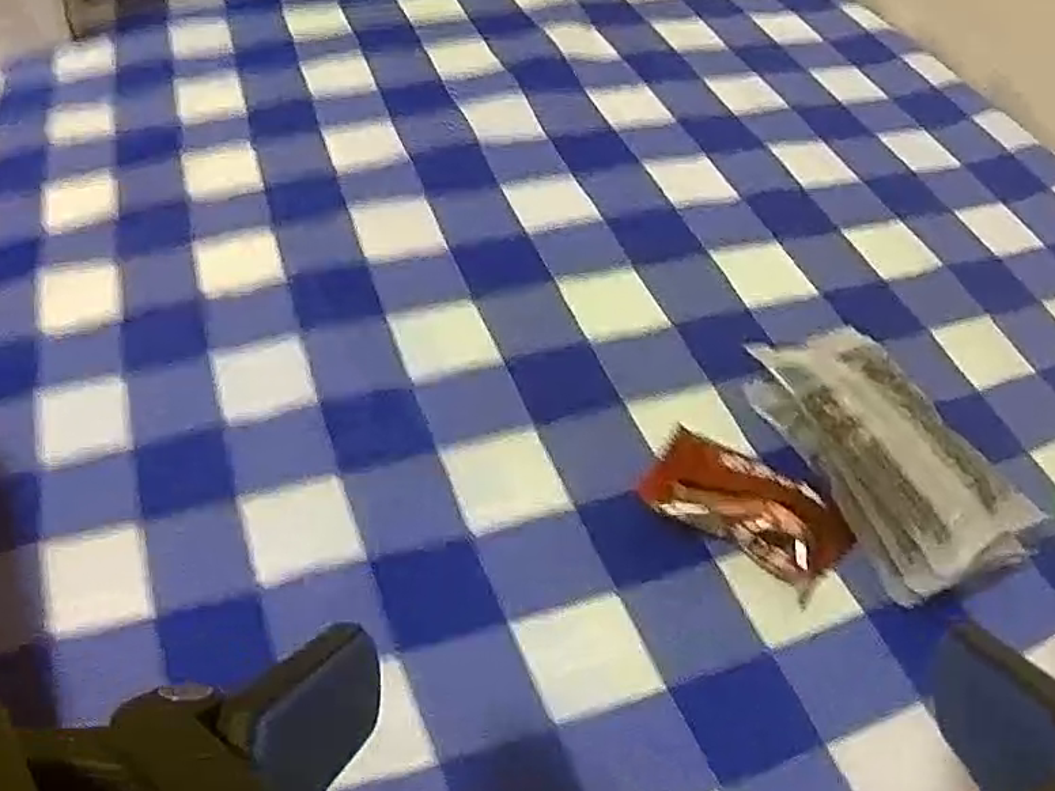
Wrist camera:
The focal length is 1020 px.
Is the red wrapper lost if only the left half of the frame is kept?
A: no
B: yes
B: yes
If the robot shifts sideways to the camera's right, does it go away from or toward the red wrapper?
A: away from
B: toward
B: toward
